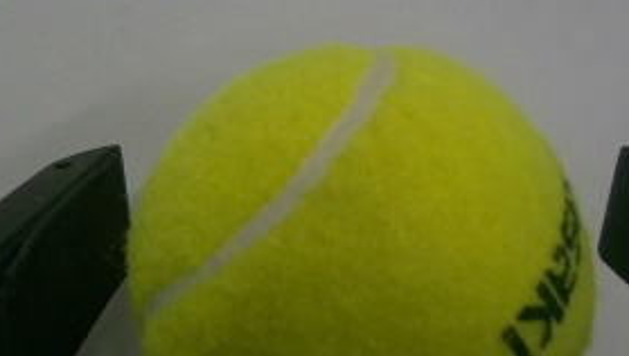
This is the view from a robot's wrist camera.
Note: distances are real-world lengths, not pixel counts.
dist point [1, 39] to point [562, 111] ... 15.2 centimeters
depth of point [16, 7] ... 11.6 centimeters
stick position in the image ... not visible
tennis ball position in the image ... [361, 253]
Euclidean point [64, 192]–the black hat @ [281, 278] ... not visible
